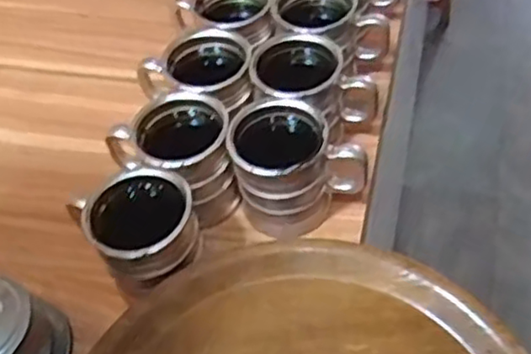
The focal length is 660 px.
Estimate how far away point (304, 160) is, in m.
0.483
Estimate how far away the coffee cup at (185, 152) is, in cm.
52.9
